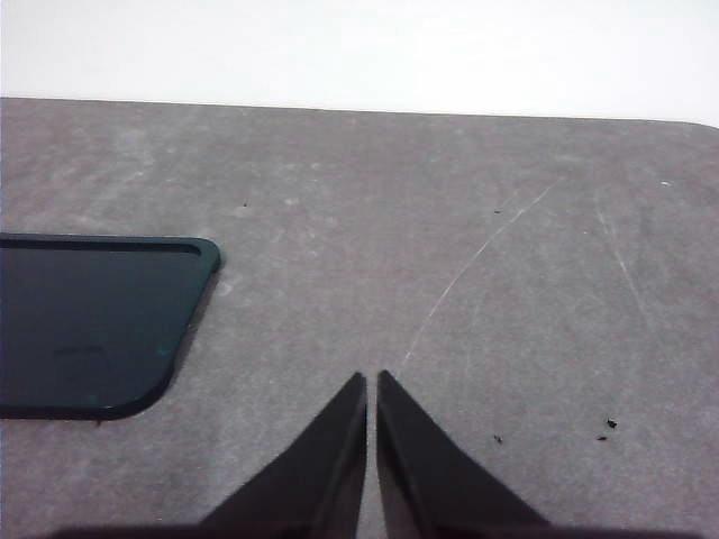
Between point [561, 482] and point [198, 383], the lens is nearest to point [561, 482].
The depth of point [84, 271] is thirty-five centimetres.
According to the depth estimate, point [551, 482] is twenty-three centimetres from the camera.
